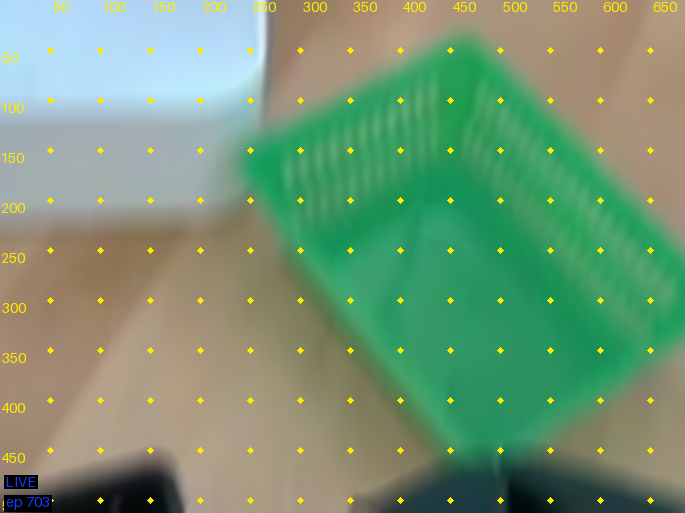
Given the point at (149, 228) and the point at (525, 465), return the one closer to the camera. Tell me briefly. Should be the point at (525, 465).
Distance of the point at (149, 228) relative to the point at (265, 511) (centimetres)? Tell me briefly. About 13.4 centimetres, straight-line.
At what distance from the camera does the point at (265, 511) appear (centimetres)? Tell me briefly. 38.9 centimetres from the camera.
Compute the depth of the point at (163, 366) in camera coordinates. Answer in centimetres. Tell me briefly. Depth: 42.0 centimetres.
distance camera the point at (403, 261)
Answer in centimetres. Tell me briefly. Somewhere near 44.9 centimetres.
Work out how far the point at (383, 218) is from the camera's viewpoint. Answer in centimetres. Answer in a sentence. I'd say 45.9 centimetres.
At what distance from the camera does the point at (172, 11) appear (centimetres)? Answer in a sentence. It's roughly 50.8 centimetres from the lens.
